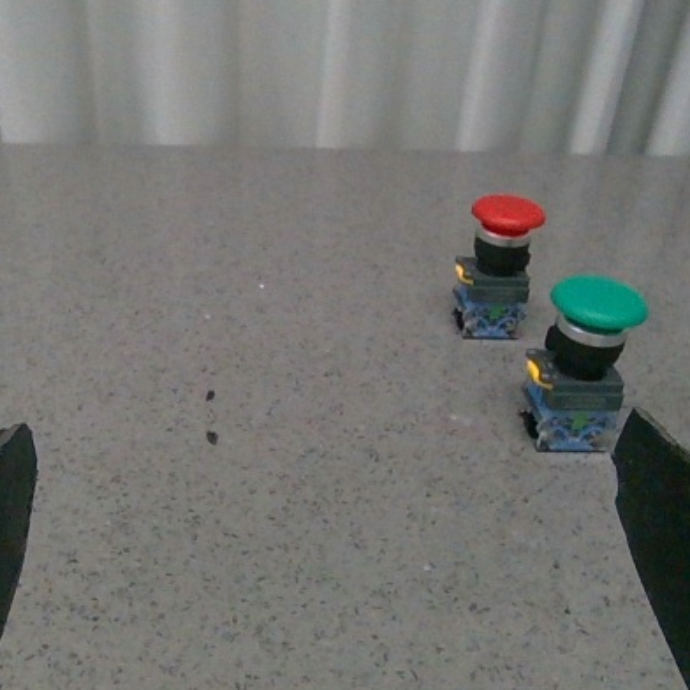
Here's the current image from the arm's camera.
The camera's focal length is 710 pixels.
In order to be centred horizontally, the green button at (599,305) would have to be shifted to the left.
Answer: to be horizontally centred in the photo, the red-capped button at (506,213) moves left.
